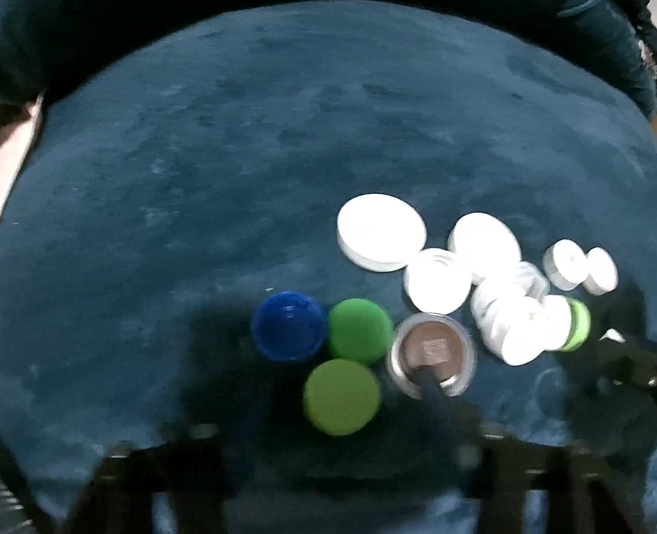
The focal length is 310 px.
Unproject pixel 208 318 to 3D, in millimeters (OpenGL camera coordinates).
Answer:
(-55, -22, -131)

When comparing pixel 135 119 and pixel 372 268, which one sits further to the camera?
pixel 135 119

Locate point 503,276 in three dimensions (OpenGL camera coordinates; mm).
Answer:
(84, -3, -130)

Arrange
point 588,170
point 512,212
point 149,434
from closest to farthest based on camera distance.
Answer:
point 149,434 → point 512,212 → point 588,170

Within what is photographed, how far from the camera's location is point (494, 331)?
125 mm

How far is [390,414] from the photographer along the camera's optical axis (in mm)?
120

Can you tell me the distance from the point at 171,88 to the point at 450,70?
0.243 m

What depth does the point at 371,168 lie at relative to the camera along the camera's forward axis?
17.3 centimetres

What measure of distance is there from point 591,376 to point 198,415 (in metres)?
0.218

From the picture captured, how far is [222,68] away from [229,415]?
25.2 cm

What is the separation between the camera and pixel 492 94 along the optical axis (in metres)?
0.221

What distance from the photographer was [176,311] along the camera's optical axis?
131 millimetres

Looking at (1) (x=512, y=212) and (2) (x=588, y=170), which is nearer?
(1) (x=512, y=212)

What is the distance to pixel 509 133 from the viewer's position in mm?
203

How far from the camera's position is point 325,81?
20.4 cm

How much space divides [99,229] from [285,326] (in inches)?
5.34

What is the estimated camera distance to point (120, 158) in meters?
0.171

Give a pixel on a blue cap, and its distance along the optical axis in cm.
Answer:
(287,326), 12.1 cm
